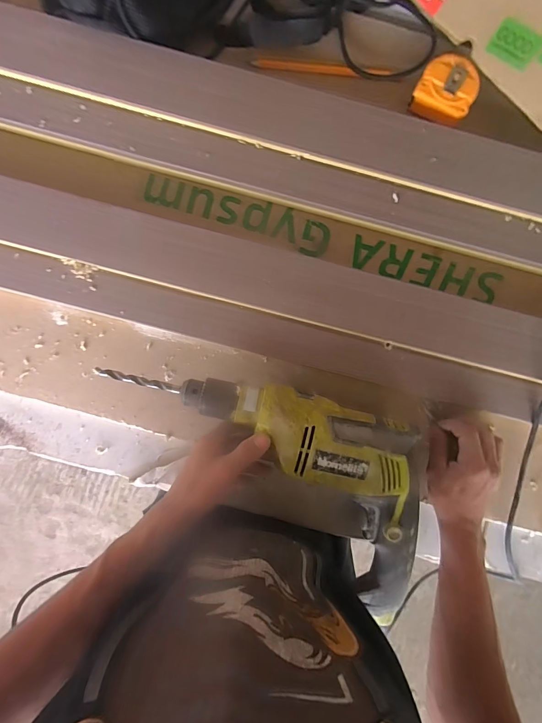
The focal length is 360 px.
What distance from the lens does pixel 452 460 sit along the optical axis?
39.8 centimetres

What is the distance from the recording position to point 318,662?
264mm

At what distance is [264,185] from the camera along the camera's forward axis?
0.43m

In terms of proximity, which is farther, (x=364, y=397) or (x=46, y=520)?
(x=46, y=520)

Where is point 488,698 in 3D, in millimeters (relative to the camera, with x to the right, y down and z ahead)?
(201, 312, 330)

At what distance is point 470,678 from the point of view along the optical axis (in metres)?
0.34

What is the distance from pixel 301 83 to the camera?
443 millimetres

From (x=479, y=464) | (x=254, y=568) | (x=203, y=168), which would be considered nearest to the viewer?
(x=254, y=568)

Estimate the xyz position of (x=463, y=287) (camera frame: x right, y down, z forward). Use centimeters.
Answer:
(23.8, -9.2, 44.1)

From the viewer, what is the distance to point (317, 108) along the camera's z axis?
45.6cm

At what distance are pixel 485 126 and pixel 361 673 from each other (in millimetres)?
594

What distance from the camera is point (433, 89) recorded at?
0.41m

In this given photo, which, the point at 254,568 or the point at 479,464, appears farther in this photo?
the point at 479,464

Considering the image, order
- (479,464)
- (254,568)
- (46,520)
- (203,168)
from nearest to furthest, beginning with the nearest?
(254,568) < (479,464) < (203,168) < (46,520)

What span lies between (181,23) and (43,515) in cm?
151.4

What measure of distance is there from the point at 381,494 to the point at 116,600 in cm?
26.0

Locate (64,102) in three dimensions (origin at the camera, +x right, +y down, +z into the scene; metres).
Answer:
(-0.230, -0.288, 0.399)

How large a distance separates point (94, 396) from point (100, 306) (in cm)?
10.7

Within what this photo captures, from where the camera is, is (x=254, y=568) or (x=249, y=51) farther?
(x=249, y=51)

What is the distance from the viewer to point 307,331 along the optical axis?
431 mm

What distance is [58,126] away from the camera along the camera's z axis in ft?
1.32

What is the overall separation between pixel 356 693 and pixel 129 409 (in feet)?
1.11

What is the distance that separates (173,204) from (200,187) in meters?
0.04
